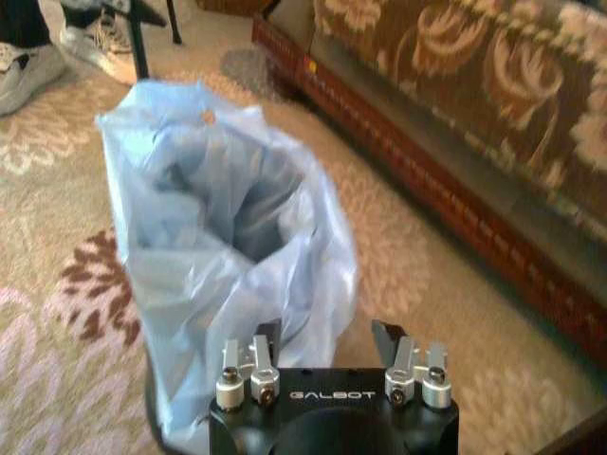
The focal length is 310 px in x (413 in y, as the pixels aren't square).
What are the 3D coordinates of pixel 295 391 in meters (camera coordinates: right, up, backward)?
(-0.005, -0.048, -0.125)

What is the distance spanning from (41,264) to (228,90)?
0.711m

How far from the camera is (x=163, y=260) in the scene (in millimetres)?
244

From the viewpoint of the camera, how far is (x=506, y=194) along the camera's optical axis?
678mm

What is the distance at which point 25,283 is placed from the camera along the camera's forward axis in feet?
1.622

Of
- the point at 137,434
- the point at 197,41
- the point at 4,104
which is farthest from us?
the point at 197,41

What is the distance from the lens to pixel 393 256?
0.782 meters

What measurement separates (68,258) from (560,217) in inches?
36.87

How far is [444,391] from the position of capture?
0.121m

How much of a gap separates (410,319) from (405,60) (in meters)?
0.437

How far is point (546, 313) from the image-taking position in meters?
0.668

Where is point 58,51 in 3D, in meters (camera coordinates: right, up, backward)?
(-0.678, 0.373, -0.831)

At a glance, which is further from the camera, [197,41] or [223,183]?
[197,41]

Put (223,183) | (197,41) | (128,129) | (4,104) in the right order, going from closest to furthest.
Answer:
1. (128,129)
2. (223,183)
3. (4,104)
4. (197,41)

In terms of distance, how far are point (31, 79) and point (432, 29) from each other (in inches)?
37.42

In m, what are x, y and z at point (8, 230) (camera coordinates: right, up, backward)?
(-0.529, 0.005, -0.540)

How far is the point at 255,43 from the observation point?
43.86 inches

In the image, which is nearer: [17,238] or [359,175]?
[17,238]

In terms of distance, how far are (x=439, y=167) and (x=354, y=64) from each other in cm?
31.9

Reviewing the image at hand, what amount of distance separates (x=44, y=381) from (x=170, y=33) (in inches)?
43.54

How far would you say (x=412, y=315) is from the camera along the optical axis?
69.1cm

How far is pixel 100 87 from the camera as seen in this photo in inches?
34.37

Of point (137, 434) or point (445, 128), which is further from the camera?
point (445, 128)
